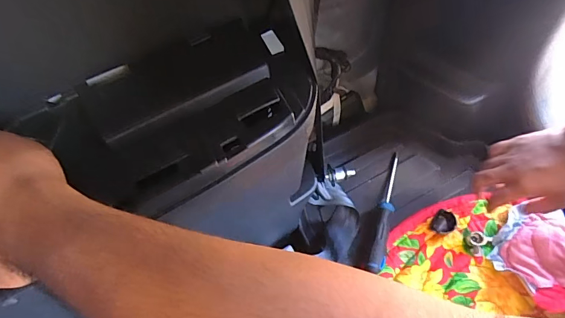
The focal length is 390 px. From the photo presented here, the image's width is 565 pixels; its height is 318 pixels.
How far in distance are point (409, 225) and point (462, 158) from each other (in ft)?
0.488

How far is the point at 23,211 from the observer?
0.212 meters

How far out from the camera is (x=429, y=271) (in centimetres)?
58.9

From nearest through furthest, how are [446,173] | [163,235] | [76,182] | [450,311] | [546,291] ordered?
[450,311] → [163,235] → [76,182] → [546,291] → [446,173]

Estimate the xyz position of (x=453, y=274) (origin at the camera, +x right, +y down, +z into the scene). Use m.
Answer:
(0.253, 0.171, 0.581)

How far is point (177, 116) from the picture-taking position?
0.974ft

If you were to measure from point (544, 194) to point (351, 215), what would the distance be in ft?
0.839

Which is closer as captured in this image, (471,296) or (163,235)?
(163,235)

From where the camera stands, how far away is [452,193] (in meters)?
0.648

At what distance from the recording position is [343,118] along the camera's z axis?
711 mm

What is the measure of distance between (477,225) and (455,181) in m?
0.079

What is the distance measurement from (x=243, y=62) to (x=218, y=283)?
0.217 m

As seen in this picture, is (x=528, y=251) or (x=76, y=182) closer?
(x=76, y=182)

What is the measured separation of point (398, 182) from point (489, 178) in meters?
0.153

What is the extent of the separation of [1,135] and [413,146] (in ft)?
1.922

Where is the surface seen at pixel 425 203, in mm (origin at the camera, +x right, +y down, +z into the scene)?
(236, 73, 648)

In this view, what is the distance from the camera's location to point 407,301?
0.531ft

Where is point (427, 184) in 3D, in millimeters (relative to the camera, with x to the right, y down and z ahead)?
(242, 42, 655)

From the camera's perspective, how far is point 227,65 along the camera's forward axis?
331 mm

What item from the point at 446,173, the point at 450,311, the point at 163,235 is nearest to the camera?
the point at 450,311

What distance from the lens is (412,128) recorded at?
0.669 meters

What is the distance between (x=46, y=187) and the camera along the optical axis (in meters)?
0.227

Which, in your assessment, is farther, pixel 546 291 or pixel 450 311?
pixel 546 291
